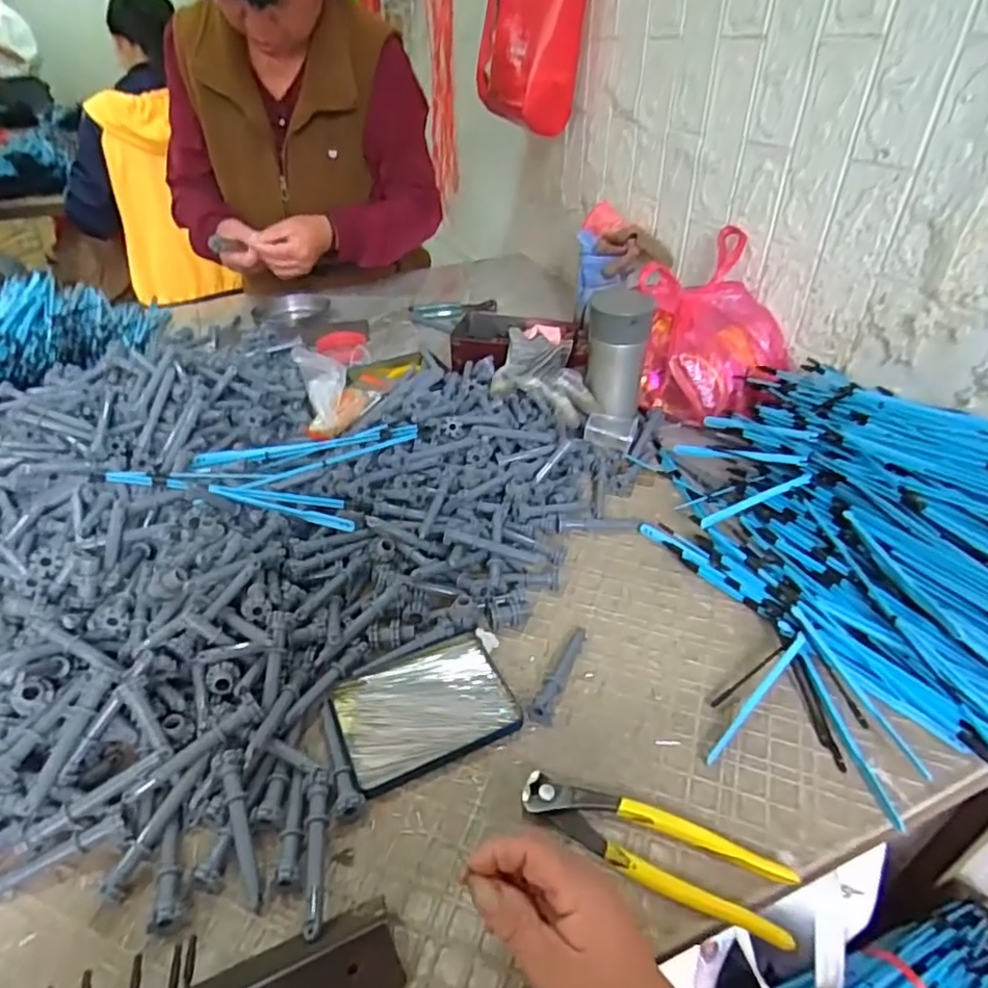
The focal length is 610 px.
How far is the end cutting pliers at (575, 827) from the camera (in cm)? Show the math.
Opposite edges: (522, 809), (788, 930)
True size across the line of sight ≈ 18.5 cm
Size in the image = sqrt((788 - 522)^2 + (930 - 809)^2) = 292 px
Depth = focal length * true size / size in the image = 610 * 18.5 / 292 = 38.6 cm
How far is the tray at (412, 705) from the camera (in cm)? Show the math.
Opposite edges: (329, 738), (494, 663)
True size across the line of sight ≈ 14.1 cm
Size in the image = sqrt((494 - 329)^2 + (738 - 663)^2) = 181 px
Depth = focal length * true size / size in the image = 610 * 14.1 / 181 = 47.5 cm
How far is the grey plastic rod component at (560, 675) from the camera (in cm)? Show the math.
Opposite edges: (577, 627), (536, 721)
True size across the line of sight ≈ 8.4 cm
Size in the image = sqrt((577 - 536)^2 + (721 - 627)^2) = 103 px
Depth = focal length * true size / size in the image = 610 * 8.4 / 103 = 49.7 cm
